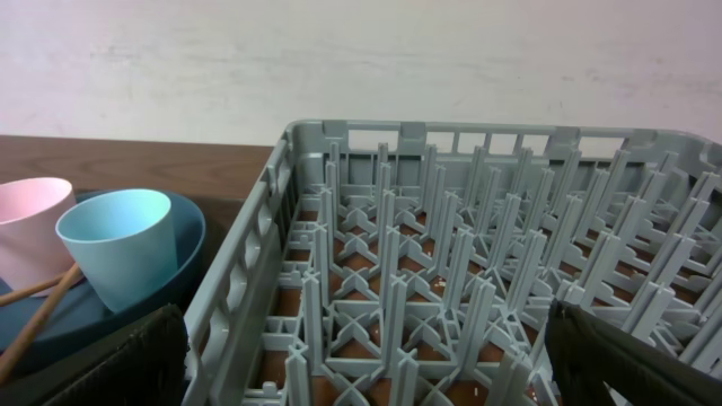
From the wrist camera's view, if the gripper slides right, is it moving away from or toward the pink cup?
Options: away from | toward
away from
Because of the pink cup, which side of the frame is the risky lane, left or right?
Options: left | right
left
